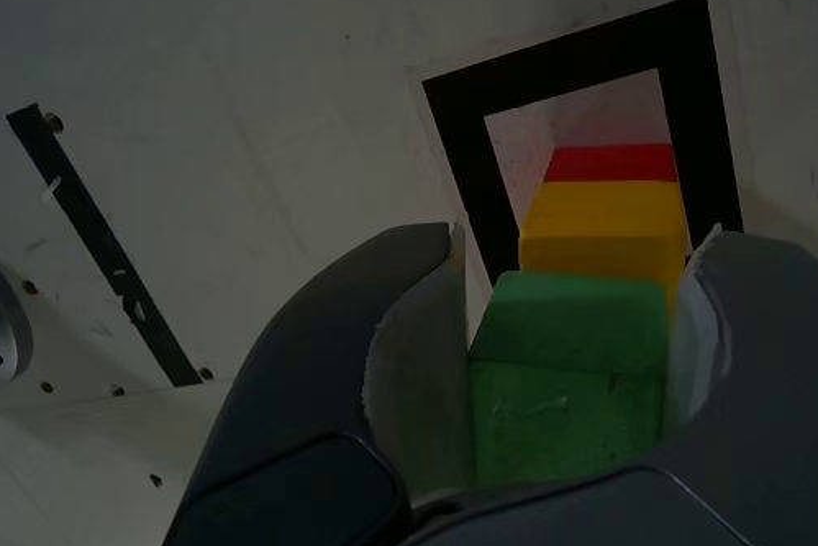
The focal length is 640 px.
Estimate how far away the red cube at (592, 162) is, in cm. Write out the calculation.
Physical size ≈ 4.0 cm
Opposite edges: (549, 162), (672, 162)
Size in pixels = 672 - 549 = 123 px
Depth = focal length * physical size / size in pixels = 640 * 4.0 / 123 = 20.8 cm
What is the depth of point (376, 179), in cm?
25.4
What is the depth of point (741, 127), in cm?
21.3
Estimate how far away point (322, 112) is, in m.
0.25
